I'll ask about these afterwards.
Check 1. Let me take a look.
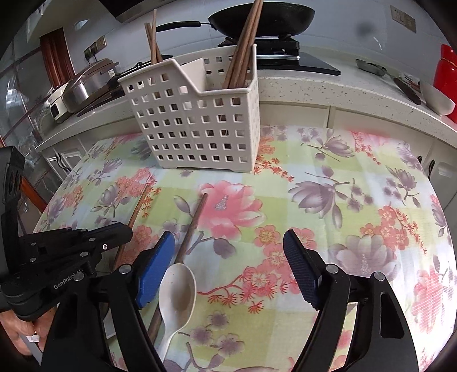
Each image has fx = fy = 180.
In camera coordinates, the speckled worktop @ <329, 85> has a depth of 0.187 m.
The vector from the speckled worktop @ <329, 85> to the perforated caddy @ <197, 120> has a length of 0.189 m.
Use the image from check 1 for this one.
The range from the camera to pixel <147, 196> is 0.220 m.
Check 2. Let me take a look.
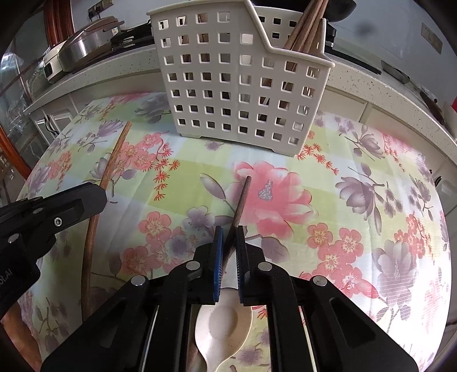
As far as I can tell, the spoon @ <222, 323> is 0.093 m from the camera.
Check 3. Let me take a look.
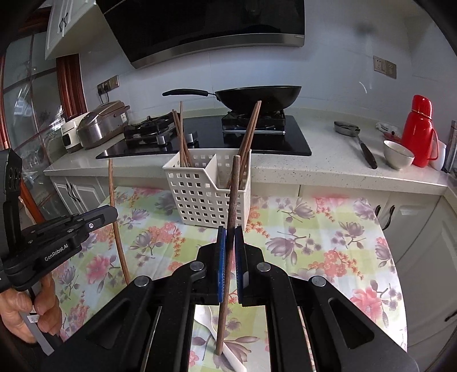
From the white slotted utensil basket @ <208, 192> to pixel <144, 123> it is 0.574 m.
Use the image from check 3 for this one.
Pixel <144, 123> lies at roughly 0.670 m from the camera.
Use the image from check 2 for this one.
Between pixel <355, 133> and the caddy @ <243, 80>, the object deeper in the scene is pixel <355, 133>.
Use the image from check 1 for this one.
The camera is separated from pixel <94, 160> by 0.333 m.
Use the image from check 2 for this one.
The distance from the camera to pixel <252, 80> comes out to 0.119 m.
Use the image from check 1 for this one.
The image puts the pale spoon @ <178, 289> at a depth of 0.118 m.
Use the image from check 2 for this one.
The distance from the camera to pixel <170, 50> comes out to 0.108 m.
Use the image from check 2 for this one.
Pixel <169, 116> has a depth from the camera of 0.225 m.
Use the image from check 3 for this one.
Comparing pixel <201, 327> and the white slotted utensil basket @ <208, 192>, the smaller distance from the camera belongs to pixel <201, 327>.
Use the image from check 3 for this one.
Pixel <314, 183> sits 0.361 m from the camera.
